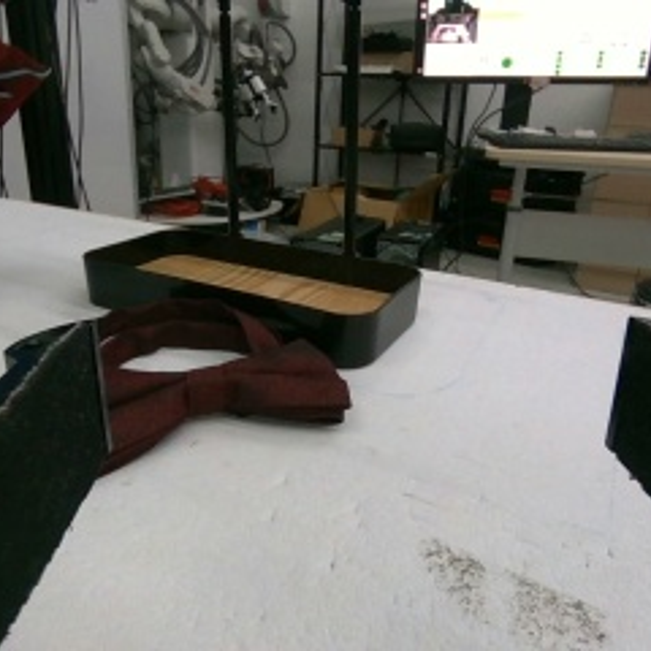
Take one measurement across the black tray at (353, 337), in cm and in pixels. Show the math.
True span ≈ 19.9 cm
Edge pixels: (85, 266), (411, 323)
Span in pixels = sqrt((411 - 85)^2 + (323 - 266)^2) = 331 px
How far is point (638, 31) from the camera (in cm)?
146.9
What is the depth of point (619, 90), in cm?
211.9
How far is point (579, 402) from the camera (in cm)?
27.3
